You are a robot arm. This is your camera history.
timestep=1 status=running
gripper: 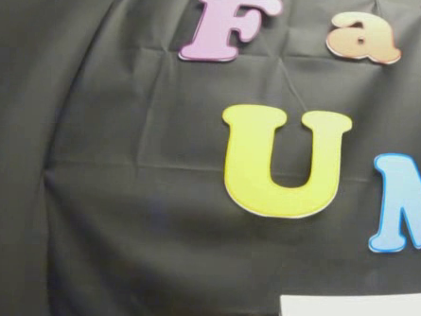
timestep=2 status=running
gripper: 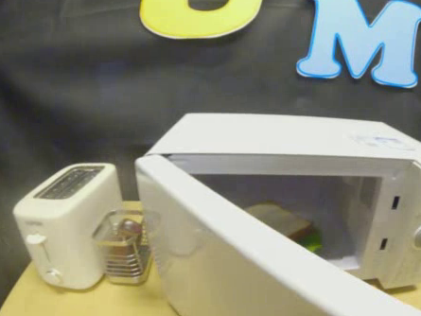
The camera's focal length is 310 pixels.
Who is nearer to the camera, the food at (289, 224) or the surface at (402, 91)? Pretty sure it's the food at (289, 224).
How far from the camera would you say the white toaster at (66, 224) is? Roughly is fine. Approximately 0.43 m.
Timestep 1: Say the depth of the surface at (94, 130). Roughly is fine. Looks like 0.82 m.
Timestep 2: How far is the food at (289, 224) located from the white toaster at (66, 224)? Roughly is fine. 0.39 m
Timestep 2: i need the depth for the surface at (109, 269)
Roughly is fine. It's 0.48 m away.
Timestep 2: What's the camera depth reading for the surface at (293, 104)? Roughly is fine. Roughly 0.73 m.
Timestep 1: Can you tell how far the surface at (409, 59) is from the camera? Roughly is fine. Its depth is about 0.82 m.
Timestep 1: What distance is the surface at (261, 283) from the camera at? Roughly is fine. 0.68 m, roughly.
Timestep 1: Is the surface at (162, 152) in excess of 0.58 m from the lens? yes
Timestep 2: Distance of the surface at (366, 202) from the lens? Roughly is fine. The camera is 0.41 m from the surface at (366, 202).
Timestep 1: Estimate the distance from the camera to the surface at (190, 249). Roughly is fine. It's roughly 0.71 m from the lens.
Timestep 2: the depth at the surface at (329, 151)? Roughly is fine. I'd say 0.36 m.
